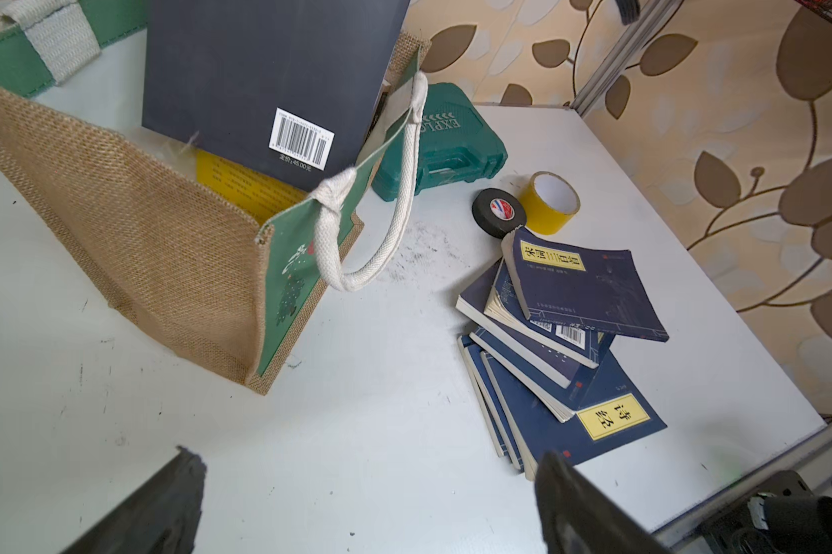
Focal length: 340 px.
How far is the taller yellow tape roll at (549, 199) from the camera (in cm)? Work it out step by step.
True size ≈ 7.9 cm
Edges: (528, 185), (565, 222)
Apparent size = √((565 - 528)² + (222 - 185)²) = 52 px
Distance = focal length × true size / apparent size = 340 × 7.9 / 52 = 51.7 cm
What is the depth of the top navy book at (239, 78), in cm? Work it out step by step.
True size ≈ 16.6 cm
Edges: (145, 72), (380, 87)
Apparent size = √((380 - 145)² + (87 - 72)²) = 235 px
Distance = focal length × true size / apparent size = 340 × 16.6 / 235 = 24.0 cm
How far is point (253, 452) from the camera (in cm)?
31.3
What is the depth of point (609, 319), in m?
0.399
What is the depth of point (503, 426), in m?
0.358
